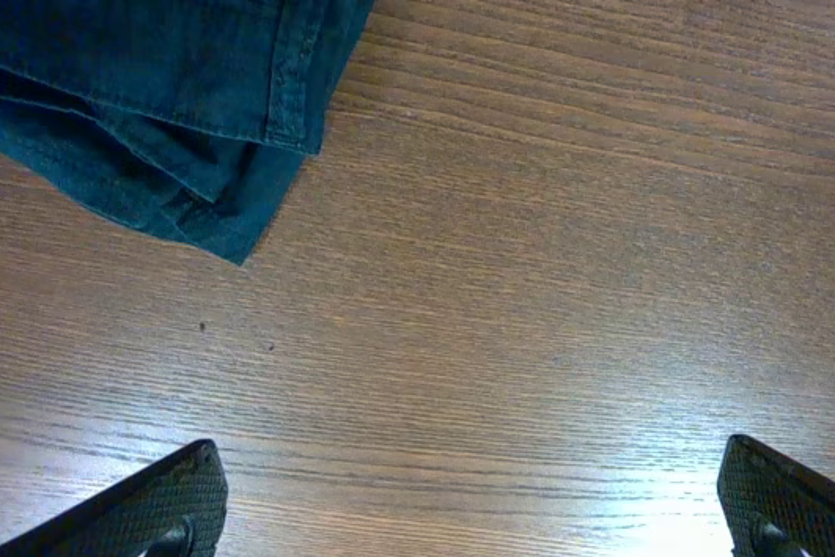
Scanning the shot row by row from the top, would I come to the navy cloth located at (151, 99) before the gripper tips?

yes

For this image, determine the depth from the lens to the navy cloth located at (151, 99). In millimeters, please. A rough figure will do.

160 millimeters

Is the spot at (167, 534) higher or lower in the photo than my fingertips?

lower

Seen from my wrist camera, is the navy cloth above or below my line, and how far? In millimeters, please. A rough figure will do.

54 millimeters up

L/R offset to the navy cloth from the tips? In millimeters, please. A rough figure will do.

102 millimeters left

